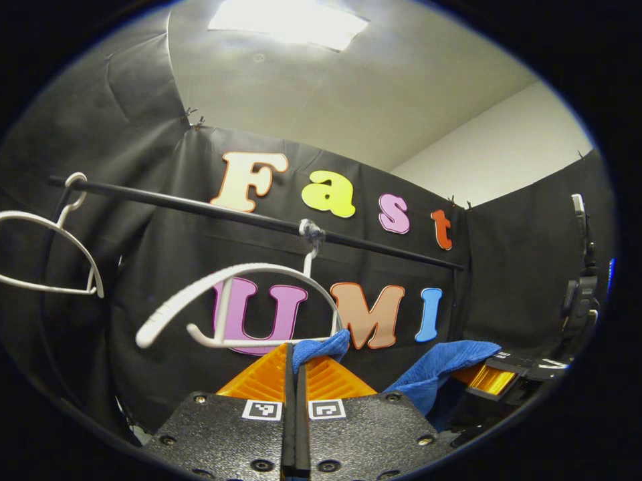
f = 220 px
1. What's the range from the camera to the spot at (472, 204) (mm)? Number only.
1124
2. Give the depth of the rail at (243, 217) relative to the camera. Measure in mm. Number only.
253
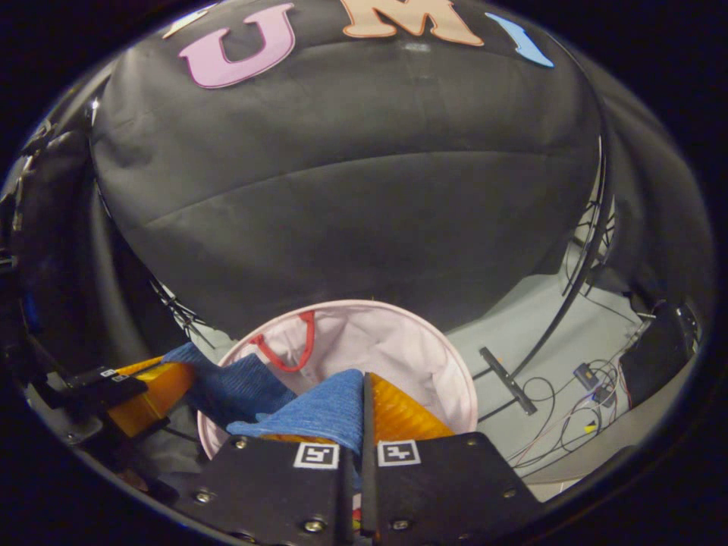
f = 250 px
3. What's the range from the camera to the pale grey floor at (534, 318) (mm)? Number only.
943
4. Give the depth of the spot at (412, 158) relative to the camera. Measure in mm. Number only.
451
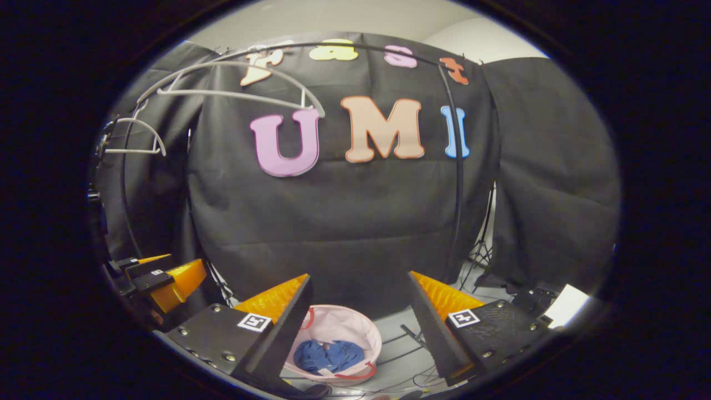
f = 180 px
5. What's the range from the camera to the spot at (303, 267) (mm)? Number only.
729
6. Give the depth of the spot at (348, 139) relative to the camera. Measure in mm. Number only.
641
